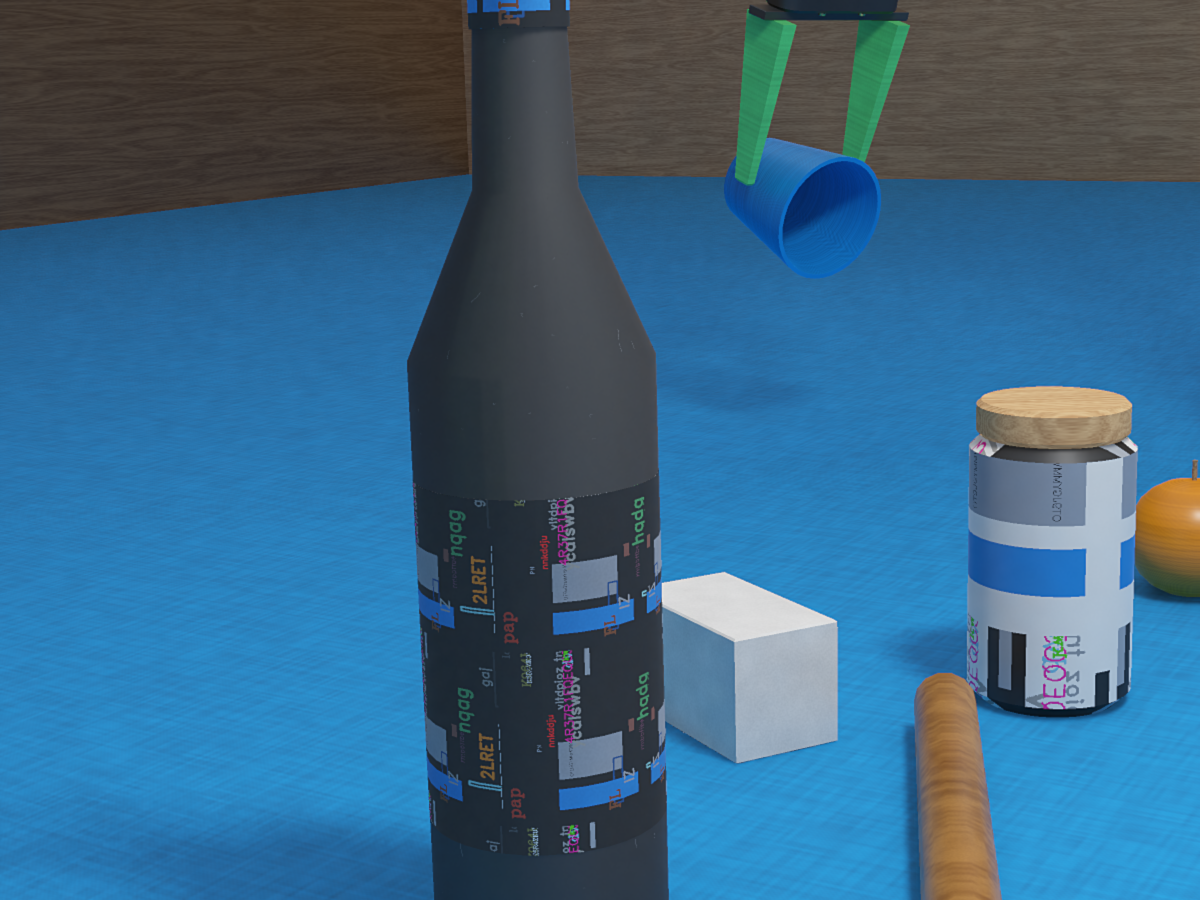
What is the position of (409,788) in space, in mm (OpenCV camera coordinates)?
(-74, 131, 737)

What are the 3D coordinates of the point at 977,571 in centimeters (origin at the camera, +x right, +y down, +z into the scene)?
(15.8, 5.1, 79.8)

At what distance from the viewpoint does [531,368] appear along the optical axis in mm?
545

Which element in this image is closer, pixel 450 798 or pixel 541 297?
pixel 541 297

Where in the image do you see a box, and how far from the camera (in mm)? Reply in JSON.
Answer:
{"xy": [747, 668], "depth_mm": 745}

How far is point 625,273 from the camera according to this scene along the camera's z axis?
2403mm

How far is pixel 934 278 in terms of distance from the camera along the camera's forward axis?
2.259 m

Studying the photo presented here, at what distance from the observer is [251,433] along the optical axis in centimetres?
144.6

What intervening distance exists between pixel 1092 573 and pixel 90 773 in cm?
41.2

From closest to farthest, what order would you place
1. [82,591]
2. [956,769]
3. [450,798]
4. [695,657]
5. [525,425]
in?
[525,425], [450,798], [956,769], [695,657], [82,591]

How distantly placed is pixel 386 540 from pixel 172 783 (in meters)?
0.376

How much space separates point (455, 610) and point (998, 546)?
29.9cm

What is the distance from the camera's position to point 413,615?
3.162 feet

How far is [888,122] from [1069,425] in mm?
3220

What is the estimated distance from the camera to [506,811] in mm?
573

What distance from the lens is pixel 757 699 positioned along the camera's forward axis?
74.9cm

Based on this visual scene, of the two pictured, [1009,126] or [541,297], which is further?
[1009,126]

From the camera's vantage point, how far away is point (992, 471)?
0.780m
